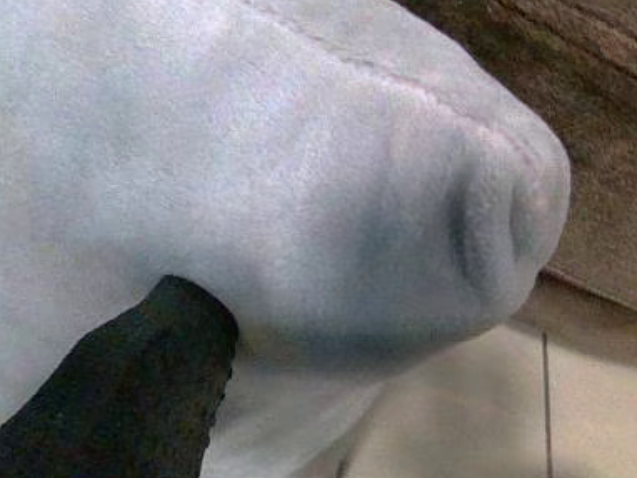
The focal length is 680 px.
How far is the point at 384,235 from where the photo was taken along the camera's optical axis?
0.088 m

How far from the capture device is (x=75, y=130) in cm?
9.7

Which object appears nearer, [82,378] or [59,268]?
[82,378]

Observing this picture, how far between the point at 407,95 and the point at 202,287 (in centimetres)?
3.8

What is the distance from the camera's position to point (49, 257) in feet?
0.352

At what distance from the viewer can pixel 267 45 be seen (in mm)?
88

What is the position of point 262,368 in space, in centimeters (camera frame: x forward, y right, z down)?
(10.9, -0.9, 2.1)

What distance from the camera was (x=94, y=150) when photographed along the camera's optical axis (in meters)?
0.096

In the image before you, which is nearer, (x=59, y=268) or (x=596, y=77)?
(x=59, y=268)

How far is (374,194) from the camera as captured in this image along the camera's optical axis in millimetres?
87

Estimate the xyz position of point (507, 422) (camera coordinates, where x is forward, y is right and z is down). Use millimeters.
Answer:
(483, 140, 136)

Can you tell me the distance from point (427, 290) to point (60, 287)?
2.26 inches

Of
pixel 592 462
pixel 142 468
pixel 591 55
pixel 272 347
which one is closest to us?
pixel 142 468

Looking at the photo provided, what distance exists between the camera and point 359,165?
86 mm

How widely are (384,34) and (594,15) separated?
0.056 m

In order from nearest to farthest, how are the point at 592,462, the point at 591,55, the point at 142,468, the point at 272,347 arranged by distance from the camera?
the point at 142,468 < the point at 272,347 < the point at 591,55 < the point at 592,462

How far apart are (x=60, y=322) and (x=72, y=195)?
2.5 centimetres

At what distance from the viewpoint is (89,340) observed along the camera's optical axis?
81 mm

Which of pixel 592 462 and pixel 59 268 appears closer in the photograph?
pixel 59 268

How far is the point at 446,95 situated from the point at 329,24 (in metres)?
0.019

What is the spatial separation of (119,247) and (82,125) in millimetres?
17

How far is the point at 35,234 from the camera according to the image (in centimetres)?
10.6

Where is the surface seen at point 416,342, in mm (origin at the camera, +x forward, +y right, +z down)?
(98, 14, 15)
